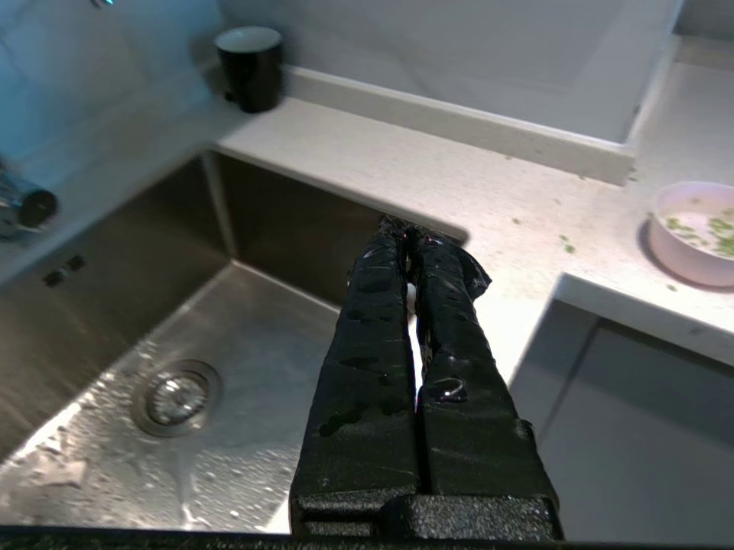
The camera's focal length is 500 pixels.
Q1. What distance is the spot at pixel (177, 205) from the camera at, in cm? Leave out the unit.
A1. 69.1

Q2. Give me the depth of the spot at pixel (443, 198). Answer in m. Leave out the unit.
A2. 0.595

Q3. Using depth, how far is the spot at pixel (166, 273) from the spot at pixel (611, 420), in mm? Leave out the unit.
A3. 623

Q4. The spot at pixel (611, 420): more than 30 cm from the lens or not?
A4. yes

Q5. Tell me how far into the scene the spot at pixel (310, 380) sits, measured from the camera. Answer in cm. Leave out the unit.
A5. 67.3

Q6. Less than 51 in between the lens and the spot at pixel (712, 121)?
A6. yes

